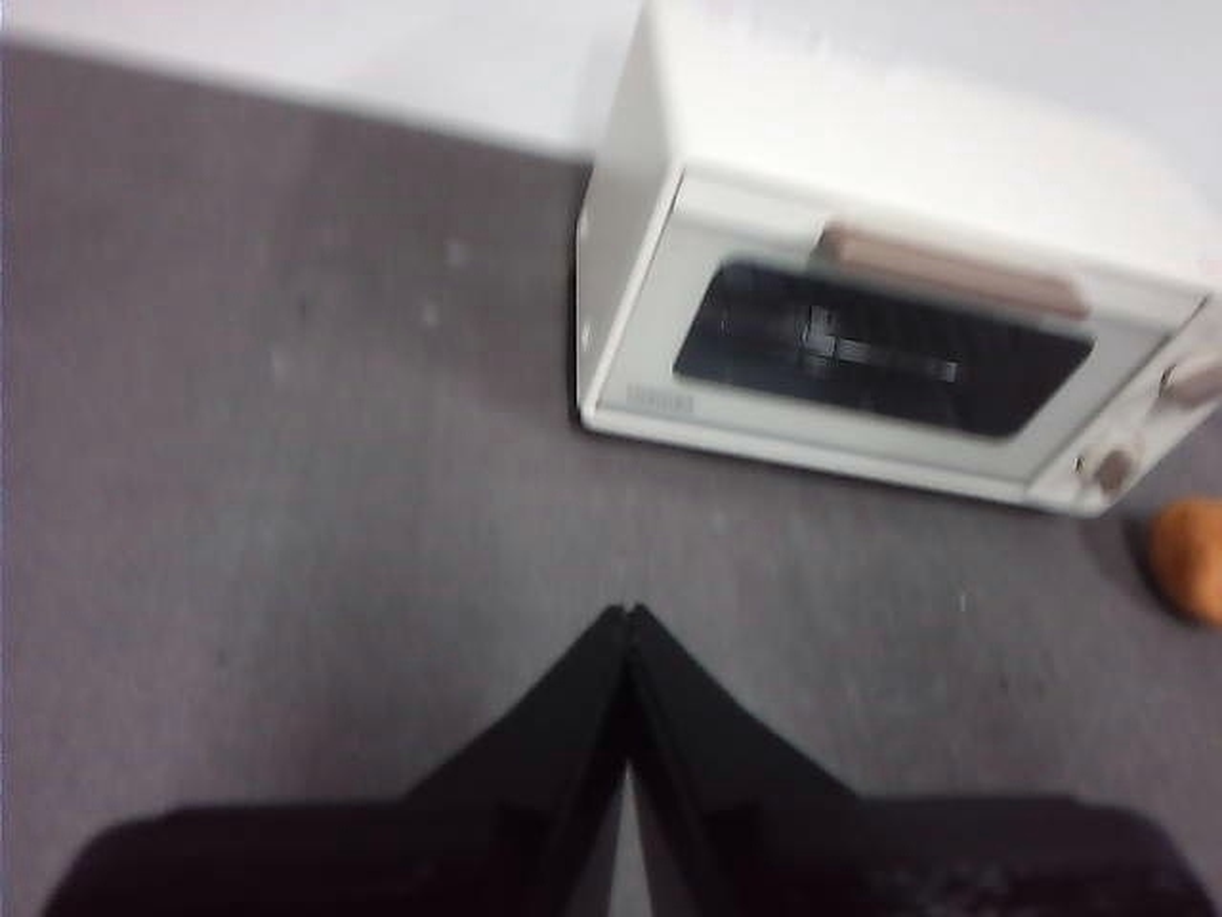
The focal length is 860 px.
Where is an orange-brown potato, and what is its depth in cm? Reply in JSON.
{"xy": [1186, 530], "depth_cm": 56.8}
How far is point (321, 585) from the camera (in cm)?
40.7
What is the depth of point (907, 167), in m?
0.433
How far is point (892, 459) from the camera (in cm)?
53.8
